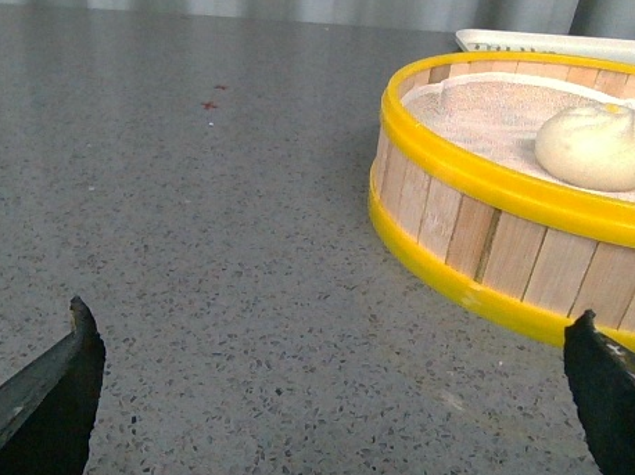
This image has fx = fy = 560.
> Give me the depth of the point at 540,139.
315 mm
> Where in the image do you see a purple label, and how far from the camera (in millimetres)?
I don't see the purple label anywhere in the frame.
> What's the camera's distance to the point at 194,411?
191 mm
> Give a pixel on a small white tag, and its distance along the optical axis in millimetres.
There isn't a small white tag in this view.
